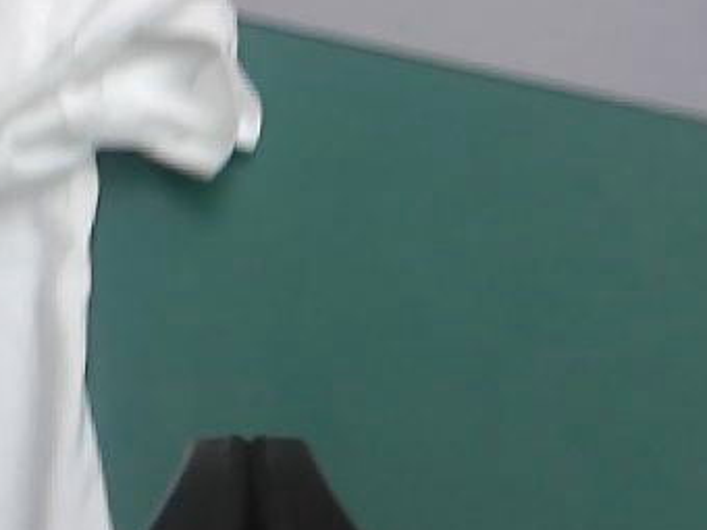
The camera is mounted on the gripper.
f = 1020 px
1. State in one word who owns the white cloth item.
Unknown
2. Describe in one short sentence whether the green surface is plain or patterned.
The green surface is plain, with no obvious pattern.
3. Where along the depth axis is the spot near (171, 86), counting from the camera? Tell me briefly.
450 mm.
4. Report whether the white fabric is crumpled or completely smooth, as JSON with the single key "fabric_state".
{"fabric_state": "crumpled"}
